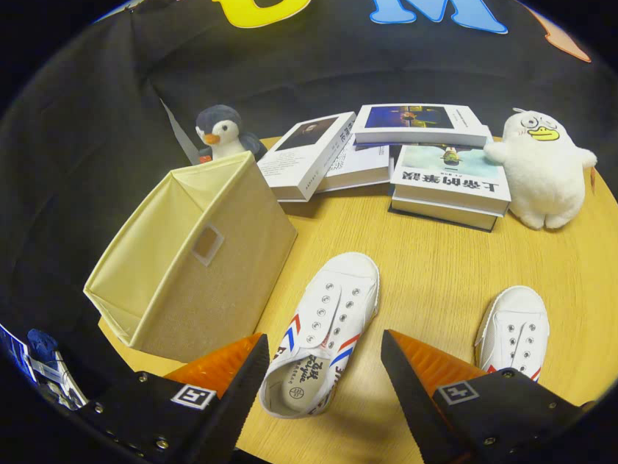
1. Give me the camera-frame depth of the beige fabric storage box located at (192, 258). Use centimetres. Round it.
The camera is 21 centimetres from the beige fabric storage box located at (192, 258).
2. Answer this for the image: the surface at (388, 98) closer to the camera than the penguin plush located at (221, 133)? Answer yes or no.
no
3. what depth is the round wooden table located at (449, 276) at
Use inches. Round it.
Its depth is about 10 inches.
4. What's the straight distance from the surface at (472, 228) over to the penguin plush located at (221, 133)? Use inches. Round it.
I'd say 20 inches.
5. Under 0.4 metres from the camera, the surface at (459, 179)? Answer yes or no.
yes
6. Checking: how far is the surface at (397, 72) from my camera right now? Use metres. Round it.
0.47 metres or so.
